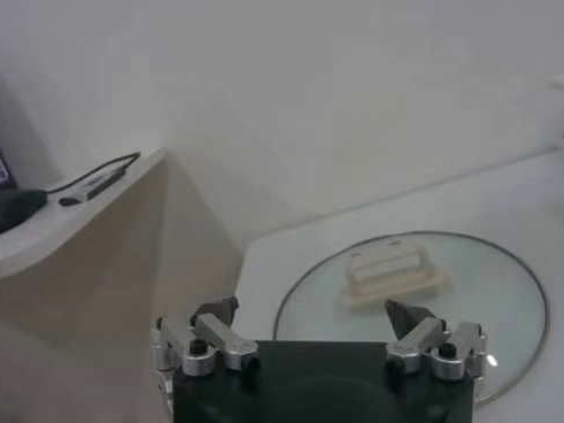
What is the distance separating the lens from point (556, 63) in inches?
20.98

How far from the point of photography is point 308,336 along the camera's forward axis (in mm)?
403

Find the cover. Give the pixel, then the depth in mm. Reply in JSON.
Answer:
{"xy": [411, 287], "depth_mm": 377}

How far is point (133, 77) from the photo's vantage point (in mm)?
570

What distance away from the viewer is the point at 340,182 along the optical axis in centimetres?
62.2

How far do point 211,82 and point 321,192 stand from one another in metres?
0.242

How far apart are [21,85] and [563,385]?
0.750 metres

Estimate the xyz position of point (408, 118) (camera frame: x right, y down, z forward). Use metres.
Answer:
(0.196, -0.143, 0.576)

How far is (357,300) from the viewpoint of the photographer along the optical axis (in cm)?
38.8

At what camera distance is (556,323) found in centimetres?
31.4

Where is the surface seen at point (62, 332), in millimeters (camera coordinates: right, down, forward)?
(-433, 239, 759)

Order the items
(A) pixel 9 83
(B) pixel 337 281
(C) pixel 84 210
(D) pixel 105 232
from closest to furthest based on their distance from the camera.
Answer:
(C) pixel 84 210 < (B) pixel 337 281 < (A) pixel 9 83 < (D) pixel 105 232

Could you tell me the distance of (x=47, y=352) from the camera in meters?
0.779

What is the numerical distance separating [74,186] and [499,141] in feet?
2.039

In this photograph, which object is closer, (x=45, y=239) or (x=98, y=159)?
(x=45, y=239)

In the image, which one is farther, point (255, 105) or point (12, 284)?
point (12, 284)

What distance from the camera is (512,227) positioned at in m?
0.448

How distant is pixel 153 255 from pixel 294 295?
0.329 m
